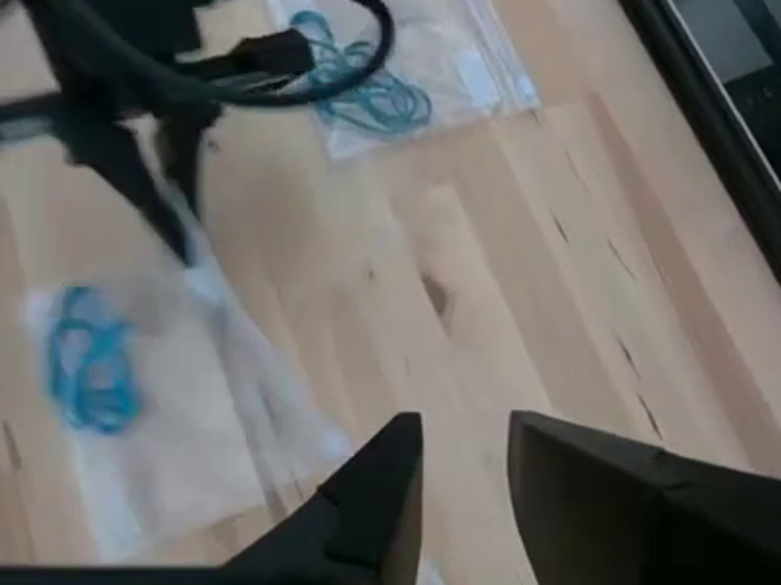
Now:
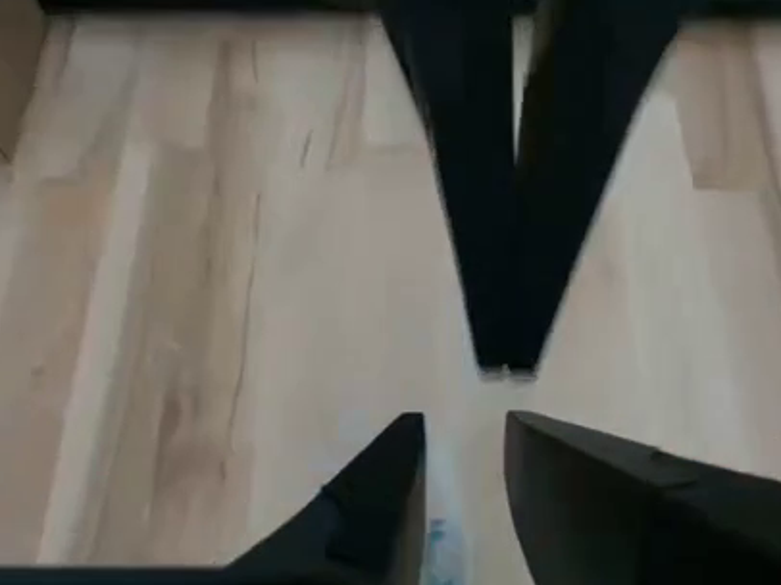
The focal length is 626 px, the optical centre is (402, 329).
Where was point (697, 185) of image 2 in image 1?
out of view
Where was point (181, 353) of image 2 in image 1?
out of view
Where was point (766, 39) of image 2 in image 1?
out of view
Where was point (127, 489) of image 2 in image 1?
out of view
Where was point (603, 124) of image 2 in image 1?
moved
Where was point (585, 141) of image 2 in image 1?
moved
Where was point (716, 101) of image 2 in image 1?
out of view
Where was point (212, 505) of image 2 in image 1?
out of view
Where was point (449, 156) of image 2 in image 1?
moved
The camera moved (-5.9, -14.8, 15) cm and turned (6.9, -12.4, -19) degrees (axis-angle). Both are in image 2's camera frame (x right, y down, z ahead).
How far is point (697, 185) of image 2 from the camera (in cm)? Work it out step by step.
In image 1: out of view, so can't triangulate
Estimated depth ≈ 33.3 cm
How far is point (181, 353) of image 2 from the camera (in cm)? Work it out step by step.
In image 1: out of view, so can't triangulate
Estimated depth ≈ 29.5 cm
